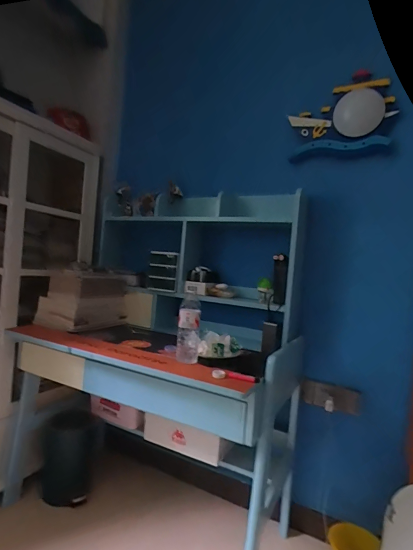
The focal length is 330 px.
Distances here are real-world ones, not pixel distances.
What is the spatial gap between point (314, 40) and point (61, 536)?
186.0 centimetres

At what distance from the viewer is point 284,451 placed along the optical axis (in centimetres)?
130.2

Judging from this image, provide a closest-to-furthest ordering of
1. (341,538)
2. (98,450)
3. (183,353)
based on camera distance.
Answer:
(183,353) < (341,538) < (98,450)

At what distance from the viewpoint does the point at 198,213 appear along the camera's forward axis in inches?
56.50

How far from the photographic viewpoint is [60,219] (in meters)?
1.503

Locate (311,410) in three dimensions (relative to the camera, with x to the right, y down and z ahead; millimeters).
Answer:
(398, 514, 1263)

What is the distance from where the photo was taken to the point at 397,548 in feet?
2.992

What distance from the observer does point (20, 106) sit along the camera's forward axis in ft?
3.446

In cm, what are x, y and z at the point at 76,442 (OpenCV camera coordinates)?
(-54.9, 71.1, 140.7)

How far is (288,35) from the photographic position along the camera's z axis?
0.967 meters

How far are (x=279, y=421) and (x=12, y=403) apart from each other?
3.516 feet

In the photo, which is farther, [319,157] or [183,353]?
[319,157]

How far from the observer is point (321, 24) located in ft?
3.221

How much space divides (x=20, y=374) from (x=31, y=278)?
0.404 meters

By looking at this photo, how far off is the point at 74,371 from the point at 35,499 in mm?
604

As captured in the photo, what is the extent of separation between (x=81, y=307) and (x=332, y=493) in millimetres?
1148

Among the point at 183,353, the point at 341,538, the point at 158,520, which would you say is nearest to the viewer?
the point at 183,353

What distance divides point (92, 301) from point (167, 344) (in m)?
0.430

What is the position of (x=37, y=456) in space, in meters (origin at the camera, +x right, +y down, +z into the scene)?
(-0.697, 0.748, 1.371)

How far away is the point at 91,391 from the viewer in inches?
45.28

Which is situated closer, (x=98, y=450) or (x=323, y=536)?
(x=323, y=536)

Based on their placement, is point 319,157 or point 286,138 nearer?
point 319,157

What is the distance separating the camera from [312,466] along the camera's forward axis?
1.249 meters
